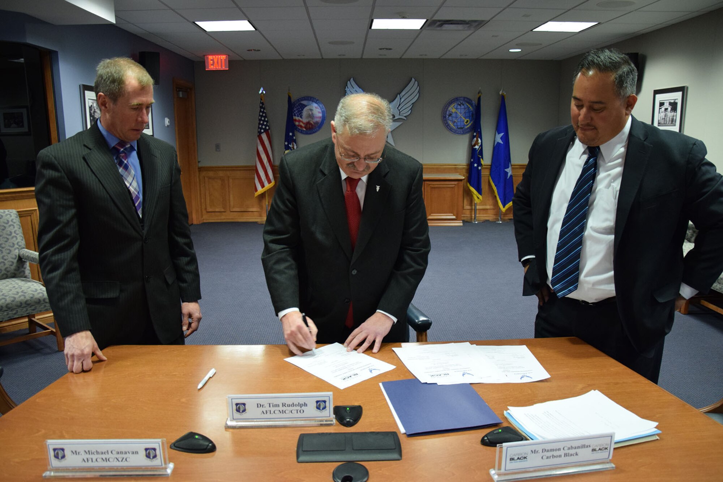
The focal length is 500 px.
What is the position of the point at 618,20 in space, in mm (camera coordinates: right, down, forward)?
(2940, -2516, 5676)

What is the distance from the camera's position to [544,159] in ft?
5.82

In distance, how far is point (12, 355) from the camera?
343 cm

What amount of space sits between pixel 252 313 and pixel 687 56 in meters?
5.58

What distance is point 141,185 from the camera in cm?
170

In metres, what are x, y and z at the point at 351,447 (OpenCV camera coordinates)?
(-0.02, 0.43, 1.04)

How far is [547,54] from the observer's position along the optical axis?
8.11m

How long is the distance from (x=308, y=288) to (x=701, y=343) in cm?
332

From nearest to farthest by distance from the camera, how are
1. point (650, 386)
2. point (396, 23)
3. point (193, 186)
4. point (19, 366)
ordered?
point (650, 386)
point (19, 366)
point (396, 23)
point (193, 186)

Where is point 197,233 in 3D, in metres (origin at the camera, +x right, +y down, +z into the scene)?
(-2.57, -0.12, 7.79)

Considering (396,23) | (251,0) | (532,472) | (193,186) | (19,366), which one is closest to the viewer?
(532,472)

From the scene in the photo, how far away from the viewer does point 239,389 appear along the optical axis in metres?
1.29

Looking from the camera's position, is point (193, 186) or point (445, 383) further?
point (193, 186)

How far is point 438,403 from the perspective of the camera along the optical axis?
122 cm

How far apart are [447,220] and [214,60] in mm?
4512

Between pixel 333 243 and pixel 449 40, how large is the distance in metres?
6.02

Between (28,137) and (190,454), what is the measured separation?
4548mm

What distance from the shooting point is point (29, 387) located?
2.94 meters

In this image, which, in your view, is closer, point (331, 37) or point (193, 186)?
point (331, 37)

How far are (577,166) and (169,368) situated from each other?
1.44 m

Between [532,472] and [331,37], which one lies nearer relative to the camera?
[532,472]

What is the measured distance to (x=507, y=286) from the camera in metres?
5.00

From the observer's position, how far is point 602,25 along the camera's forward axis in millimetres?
5949
